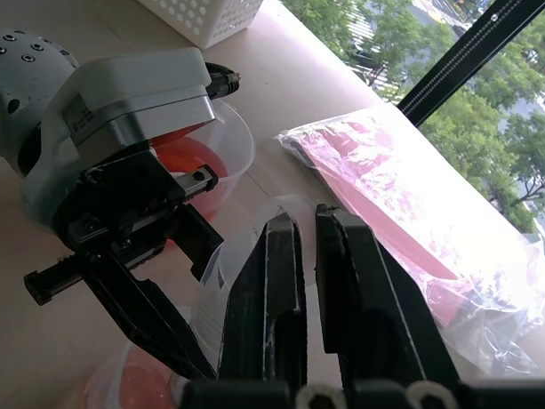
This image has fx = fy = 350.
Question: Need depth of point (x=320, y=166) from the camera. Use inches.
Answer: 18.4 in

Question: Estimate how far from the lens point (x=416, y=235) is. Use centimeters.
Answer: 47.9 cm

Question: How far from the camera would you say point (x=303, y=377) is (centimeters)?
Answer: 6.3 cm

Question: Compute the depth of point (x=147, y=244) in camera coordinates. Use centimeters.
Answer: 18.5 cm

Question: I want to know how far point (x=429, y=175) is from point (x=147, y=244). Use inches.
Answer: 21.3 in

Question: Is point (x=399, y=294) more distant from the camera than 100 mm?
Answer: no

